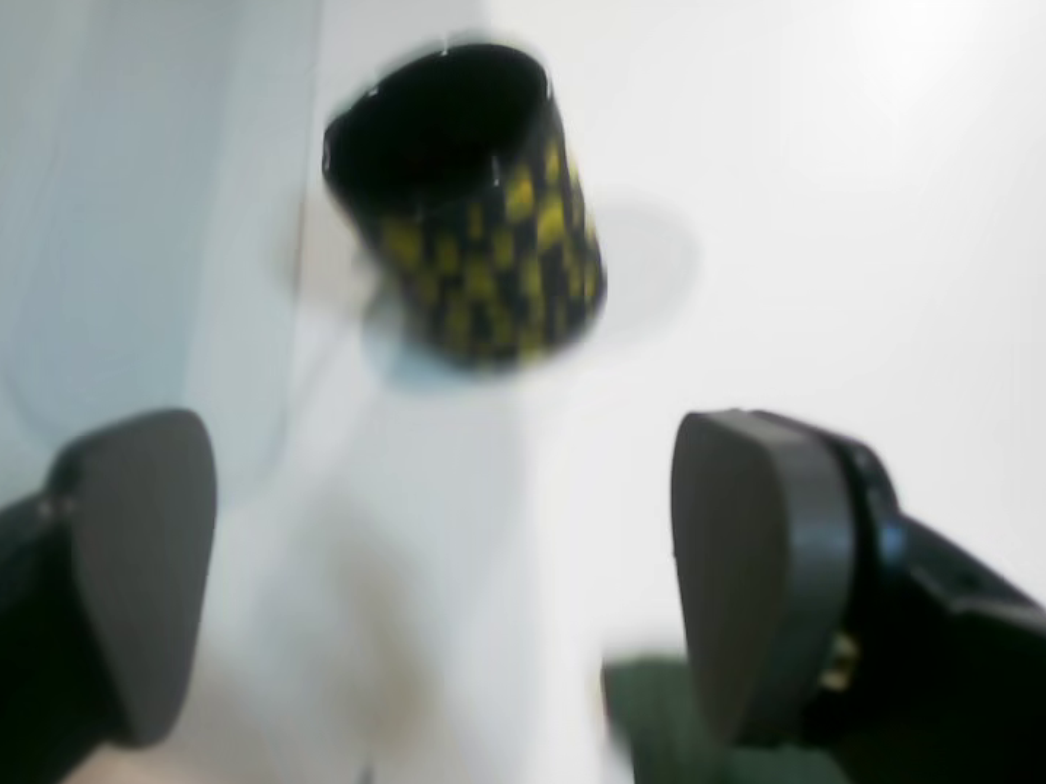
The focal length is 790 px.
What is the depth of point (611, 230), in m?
0.313
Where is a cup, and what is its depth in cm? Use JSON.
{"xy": [493, 212], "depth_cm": 23.9}
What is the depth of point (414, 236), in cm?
24.8
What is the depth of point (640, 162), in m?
0.320
